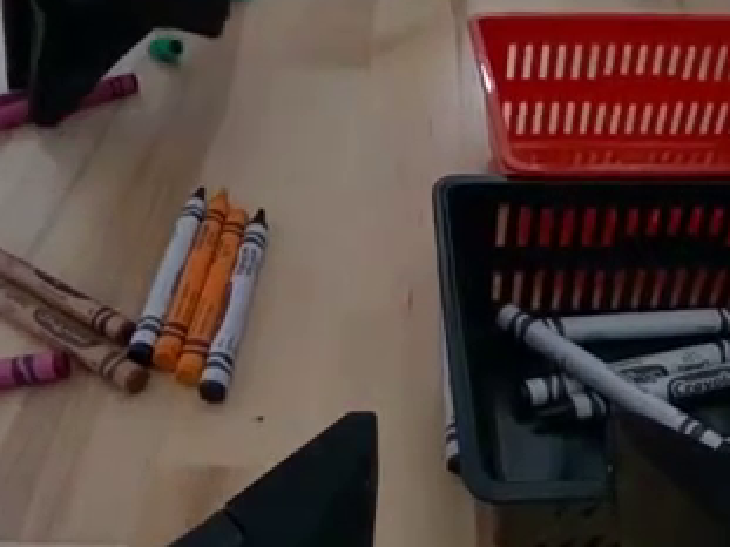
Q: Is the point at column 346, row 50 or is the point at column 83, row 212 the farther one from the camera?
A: It would be the point at column 346, row 50.
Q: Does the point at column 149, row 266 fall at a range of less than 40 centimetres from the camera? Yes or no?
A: yes
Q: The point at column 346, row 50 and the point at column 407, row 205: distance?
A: Estimated: 14.0 centimetres.
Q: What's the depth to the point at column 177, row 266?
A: Its depth is about 27.7 centimetres.
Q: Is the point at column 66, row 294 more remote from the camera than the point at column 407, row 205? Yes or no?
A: no
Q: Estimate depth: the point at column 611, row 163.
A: 33.1 centimetres.
